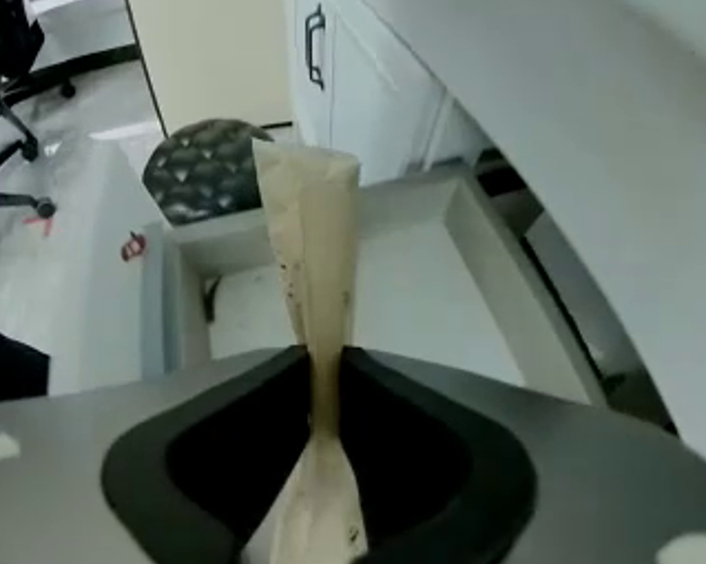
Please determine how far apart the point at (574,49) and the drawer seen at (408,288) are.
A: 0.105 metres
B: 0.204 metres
B

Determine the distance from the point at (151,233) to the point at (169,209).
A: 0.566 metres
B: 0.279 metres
A

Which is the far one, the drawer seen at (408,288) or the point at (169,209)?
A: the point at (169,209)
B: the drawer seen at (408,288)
A

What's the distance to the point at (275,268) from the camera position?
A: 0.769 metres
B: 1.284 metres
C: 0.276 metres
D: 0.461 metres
C

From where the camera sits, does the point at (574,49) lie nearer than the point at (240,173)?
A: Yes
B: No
A

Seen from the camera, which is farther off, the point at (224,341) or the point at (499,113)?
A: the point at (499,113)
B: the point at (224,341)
B

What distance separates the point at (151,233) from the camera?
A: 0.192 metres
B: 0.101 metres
A

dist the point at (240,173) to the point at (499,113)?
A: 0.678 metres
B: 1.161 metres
A

